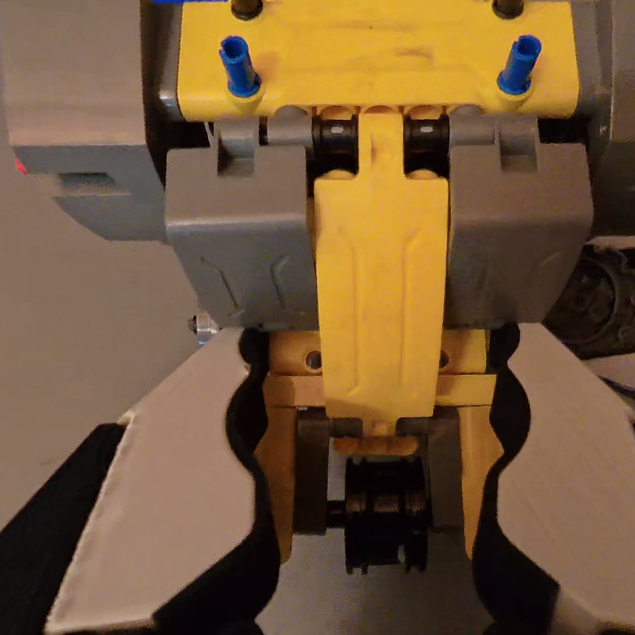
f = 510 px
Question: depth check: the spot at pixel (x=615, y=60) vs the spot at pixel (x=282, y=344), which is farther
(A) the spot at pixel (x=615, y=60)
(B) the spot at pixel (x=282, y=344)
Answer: (B) the spot at pixel (x=282, y=344)

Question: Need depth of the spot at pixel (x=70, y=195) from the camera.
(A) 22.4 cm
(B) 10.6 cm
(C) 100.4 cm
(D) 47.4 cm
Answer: (B) 10.6 cm

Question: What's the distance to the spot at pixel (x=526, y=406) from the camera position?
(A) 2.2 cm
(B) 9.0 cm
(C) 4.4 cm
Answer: (B) 9.0 cm

